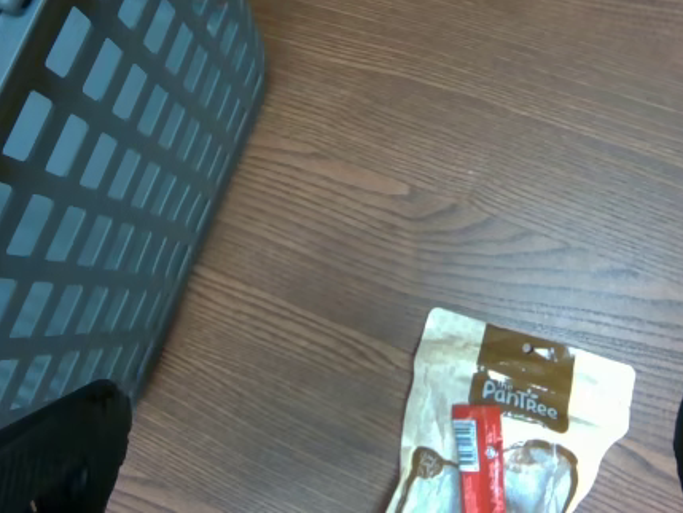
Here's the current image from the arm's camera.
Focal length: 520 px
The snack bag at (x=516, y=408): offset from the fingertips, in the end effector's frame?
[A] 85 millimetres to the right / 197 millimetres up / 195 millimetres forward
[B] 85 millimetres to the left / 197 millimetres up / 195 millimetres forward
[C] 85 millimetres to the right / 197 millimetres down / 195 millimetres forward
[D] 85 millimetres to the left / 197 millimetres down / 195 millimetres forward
[C]
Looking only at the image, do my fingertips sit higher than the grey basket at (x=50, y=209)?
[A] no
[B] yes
[A]
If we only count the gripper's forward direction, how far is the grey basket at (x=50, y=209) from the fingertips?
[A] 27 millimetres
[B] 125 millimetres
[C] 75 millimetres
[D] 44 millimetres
[B]
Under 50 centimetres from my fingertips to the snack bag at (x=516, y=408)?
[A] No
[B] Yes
[B]
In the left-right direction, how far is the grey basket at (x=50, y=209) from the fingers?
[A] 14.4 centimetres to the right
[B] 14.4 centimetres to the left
[B]
